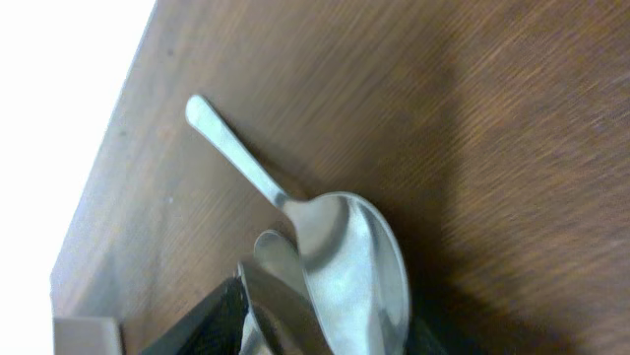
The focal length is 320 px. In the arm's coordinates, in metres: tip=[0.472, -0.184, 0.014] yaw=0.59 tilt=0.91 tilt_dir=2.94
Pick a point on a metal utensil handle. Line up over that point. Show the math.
Metal utensil handle: pixel (207, 122)
Where the gripper would land: (338, 288)
Offset right in the picture ≈ -0.102 m
Offset up in the picture ≈ 0.081 m
Picture right, in the arm's axes = (cos(yaw), sin(yaw)) = (cos(0.59), sin(0.59)) = (0.831, 0.556)
Picture up, in the arm's axes = (-sin(yaw), cos(yaw)) = (-0.556, 0.831)
Move = offset right × picture right + offset up × picture up = -0.102 × (0.831, 0.556) + 0.081 × (-0.556, 0.831) = (-0.130, 0.011) m
New position = tip + move = (0.472, -0.184) + (-0.130, 0.011) = (0.342, -0.173) m
Distance to move = √((-0.130)² + 0.011²) = 0.130 m
Lined up already (within 0.02 m)? 0.130 ≥ 0.02, so no
